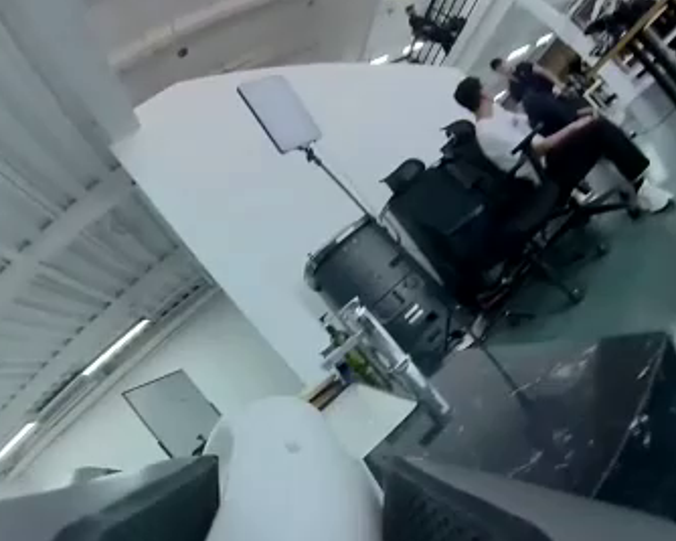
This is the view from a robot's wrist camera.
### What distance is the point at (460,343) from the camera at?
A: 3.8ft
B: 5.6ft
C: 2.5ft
B

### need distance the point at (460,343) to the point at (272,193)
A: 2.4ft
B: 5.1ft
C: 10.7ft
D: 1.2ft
B

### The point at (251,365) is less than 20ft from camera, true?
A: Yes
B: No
A

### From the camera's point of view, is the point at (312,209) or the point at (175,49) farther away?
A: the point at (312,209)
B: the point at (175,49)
B

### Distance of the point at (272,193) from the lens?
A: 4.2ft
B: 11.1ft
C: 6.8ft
C

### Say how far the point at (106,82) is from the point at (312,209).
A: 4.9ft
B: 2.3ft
A

